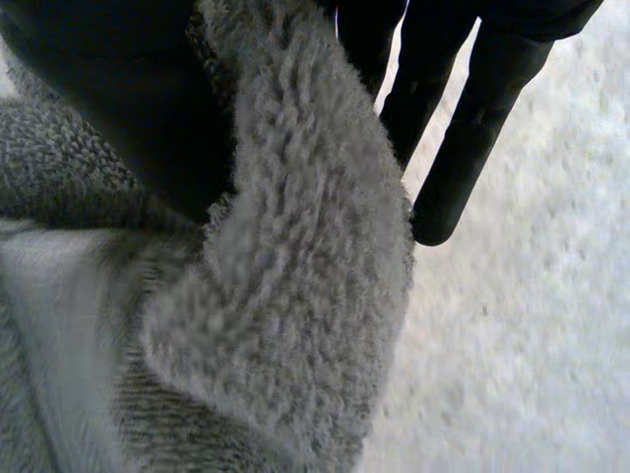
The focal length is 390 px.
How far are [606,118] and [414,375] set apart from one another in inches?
17.57

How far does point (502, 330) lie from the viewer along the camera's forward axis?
1.600ft

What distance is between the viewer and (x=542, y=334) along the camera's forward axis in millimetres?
488

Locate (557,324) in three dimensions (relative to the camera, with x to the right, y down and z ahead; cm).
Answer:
(31.4, 11.6, 49.0)

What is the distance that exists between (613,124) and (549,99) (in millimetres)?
94

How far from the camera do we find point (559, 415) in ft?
1.549

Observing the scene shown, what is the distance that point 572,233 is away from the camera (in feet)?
1.678

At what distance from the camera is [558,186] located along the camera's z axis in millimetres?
520

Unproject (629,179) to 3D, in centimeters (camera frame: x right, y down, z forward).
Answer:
(43.3, -7.3, 52.3)

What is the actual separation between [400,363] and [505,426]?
0.148m

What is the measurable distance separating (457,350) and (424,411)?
0.084m

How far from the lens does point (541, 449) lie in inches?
18.30

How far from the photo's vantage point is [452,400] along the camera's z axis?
18.58 inches

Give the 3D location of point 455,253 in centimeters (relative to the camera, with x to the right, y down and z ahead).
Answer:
(18.7, 2.7, 50.3)

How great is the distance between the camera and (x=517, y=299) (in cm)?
49.5

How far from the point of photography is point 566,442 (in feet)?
1.531

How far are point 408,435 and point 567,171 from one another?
40.5 cm

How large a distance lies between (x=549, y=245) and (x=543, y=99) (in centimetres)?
20.9
